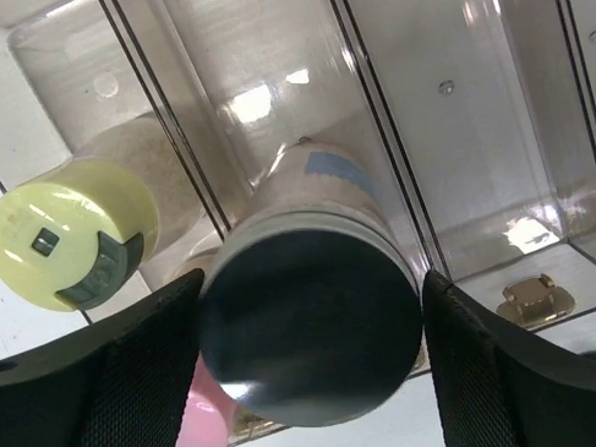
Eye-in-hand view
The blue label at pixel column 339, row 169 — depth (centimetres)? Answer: The blue label at pixel column 339, row 169 sits about 18.8 centimetres away.
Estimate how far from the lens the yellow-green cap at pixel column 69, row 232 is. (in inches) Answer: Approximately 6.4 inches.
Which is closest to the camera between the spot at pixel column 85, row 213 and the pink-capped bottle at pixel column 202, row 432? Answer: Going with the spot at pixel column 85, row 213.
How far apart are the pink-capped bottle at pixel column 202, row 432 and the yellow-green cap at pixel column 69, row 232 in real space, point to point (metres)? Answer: Roughly 0.089 metres.
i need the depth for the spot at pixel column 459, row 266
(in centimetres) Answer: That's 27.5 centimetres.
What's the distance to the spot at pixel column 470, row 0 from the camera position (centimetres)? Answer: About 23.0 centimetres.
